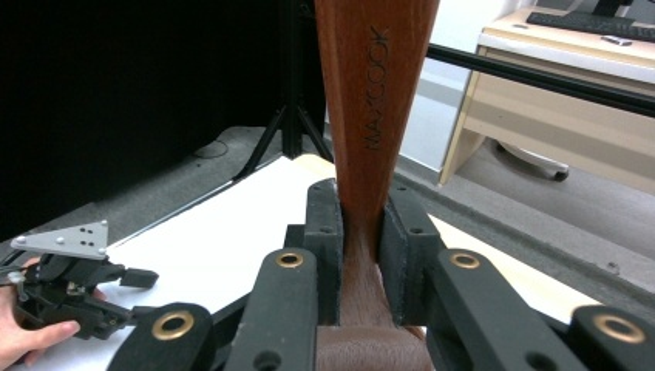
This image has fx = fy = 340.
<question>Give an estimate of the distance between the wooden handle near (373, 101) and the spot at pixel (504, 84). No need to be exact. Write numbers in words.</question>
<answer>one hundred fifty-two centimetres</answer>
<question>What's the camera depth reading for the wooden handle near (373, 101)? No need to be exact. Write numbers in words.</question>
<answer>seven centimetres</answer>
<question>From the camera's point of view, is the spot at pixel (589, 269) more than 58 centimetres away? Yes or no?</question>
<answer>yes</answer>
